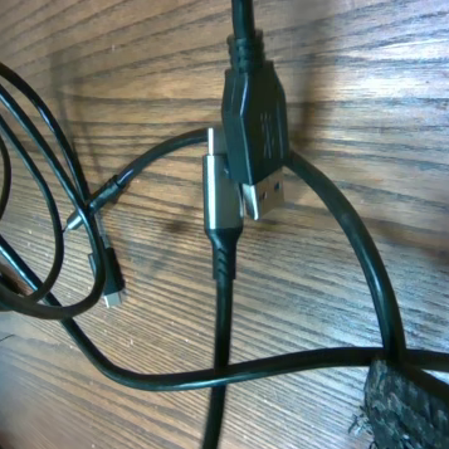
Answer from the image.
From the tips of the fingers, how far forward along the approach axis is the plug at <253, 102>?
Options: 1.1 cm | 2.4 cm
2.4 cm
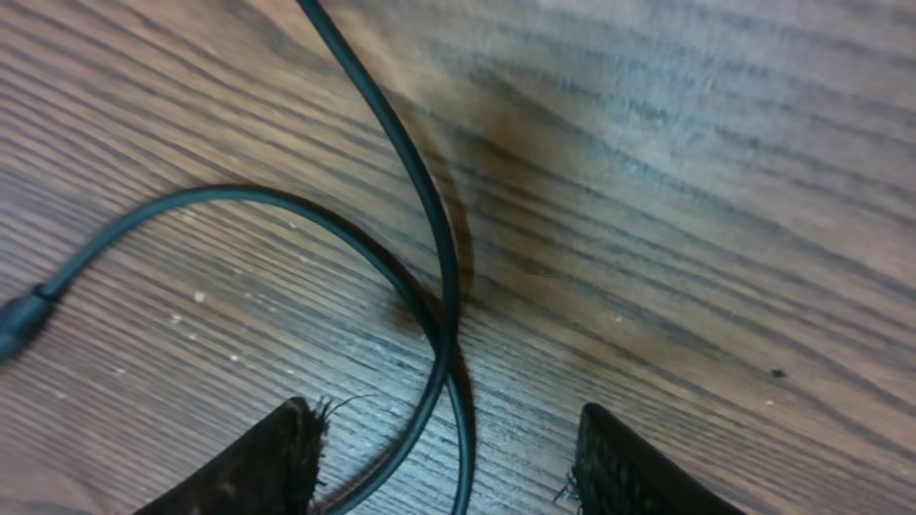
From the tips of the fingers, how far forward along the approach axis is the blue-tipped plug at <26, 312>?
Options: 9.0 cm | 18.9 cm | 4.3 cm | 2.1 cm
4.3 cm
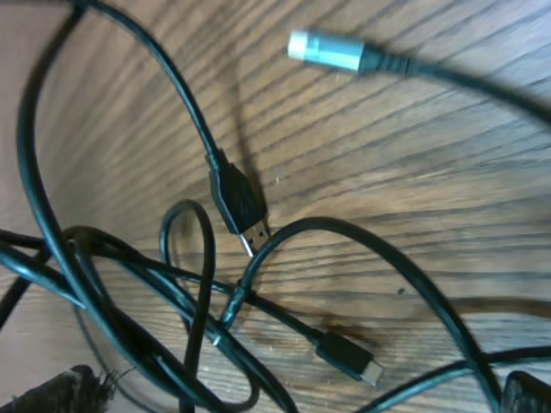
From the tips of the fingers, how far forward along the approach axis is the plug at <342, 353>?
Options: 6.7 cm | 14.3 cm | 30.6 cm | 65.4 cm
6.7 cm
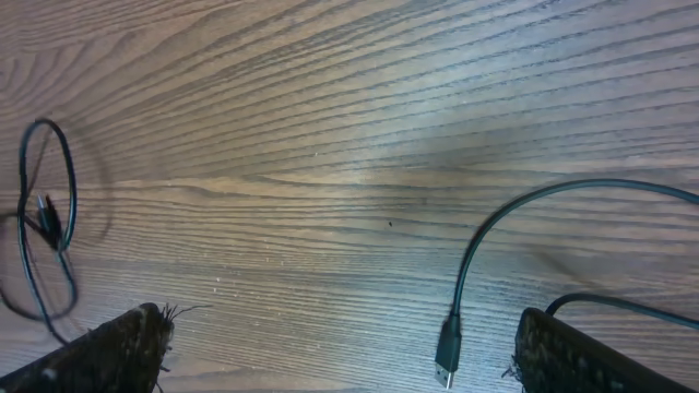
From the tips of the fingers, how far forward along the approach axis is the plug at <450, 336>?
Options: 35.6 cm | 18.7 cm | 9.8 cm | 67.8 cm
9.8 cm
